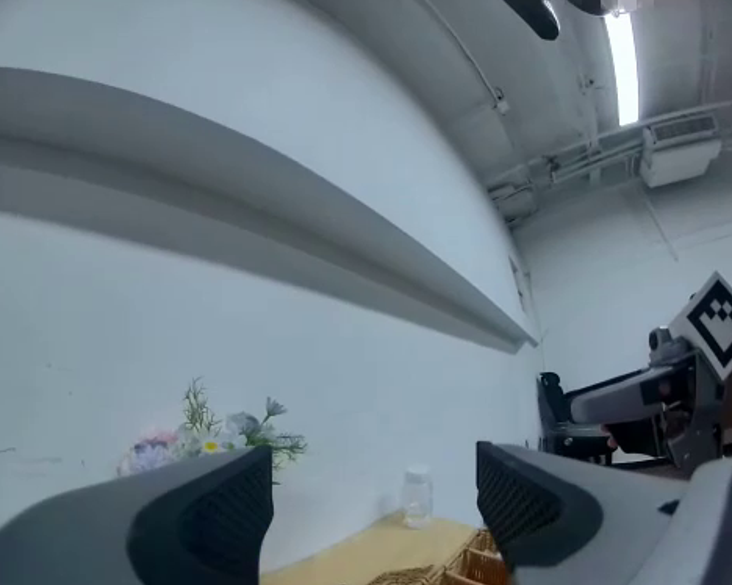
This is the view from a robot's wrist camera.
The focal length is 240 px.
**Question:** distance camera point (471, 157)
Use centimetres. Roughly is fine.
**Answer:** 207 centimetres.

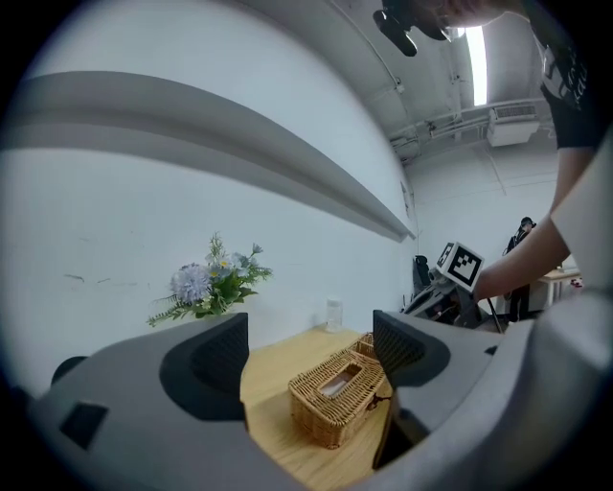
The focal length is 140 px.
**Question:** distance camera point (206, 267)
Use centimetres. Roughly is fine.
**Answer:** 22 centimetres.

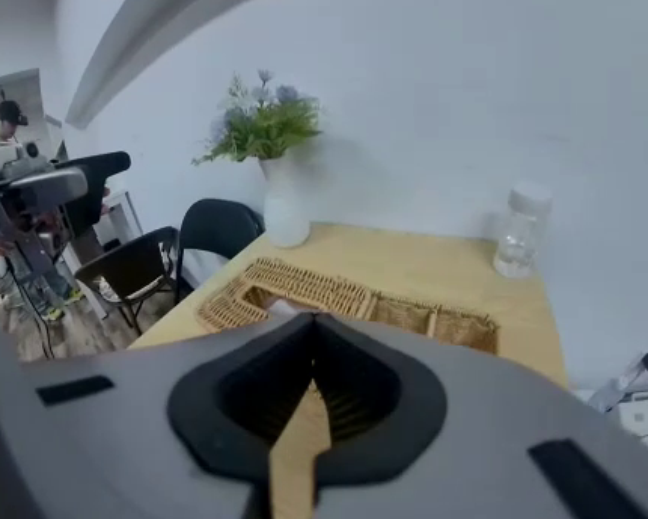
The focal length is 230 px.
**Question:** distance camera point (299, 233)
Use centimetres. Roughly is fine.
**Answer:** 49 centimetres.

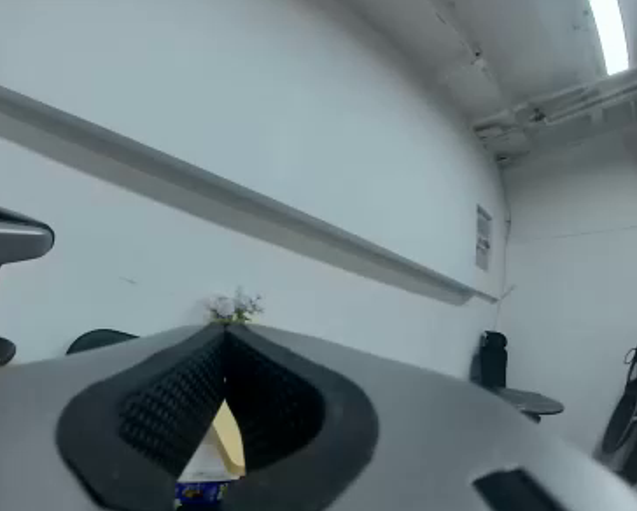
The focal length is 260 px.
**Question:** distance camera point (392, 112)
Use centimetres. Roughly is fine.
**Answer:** 166 centimetres.

